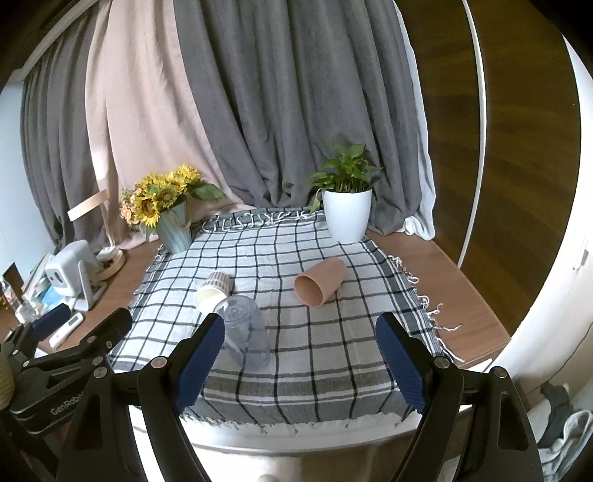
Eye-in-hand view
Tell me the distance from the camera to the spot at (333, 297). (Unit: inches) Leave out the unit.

18.3

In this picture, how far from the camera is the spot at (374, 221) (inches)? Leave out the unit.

27.3

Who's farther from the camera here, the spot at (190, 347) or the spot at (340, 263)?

spot at (340, 263)

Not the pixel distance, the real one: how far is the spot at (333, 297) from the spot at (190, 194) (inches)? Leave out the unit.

21.6

